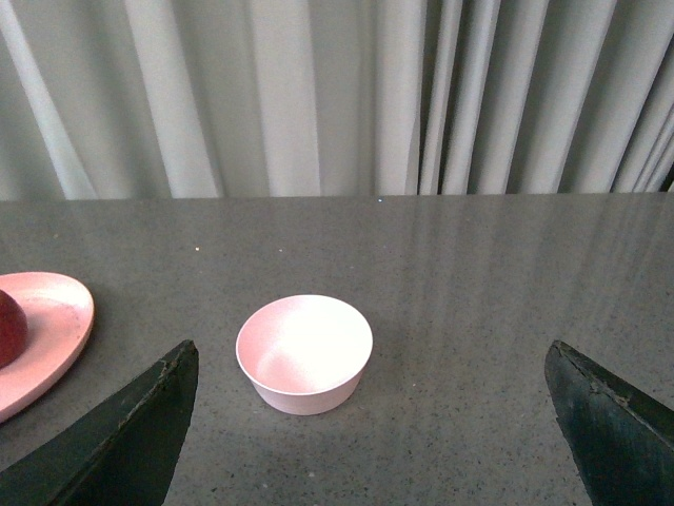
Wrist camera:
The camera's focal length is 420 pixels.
Q: How far from the tips of my gripper is the apple?
A. 0.106 meters
B. 0.441 meters
C. 0.274 meters
D. 0.171 meters
A: B
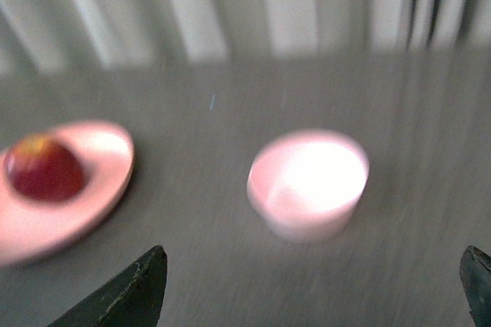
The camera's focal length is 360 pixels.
Q: How far from the tips of my gripper is the plate at column 36, row 229?
A. 0.977 meters
B. 0.412 meters
C. 0.635 meters
D. 0.268 meters
A: B
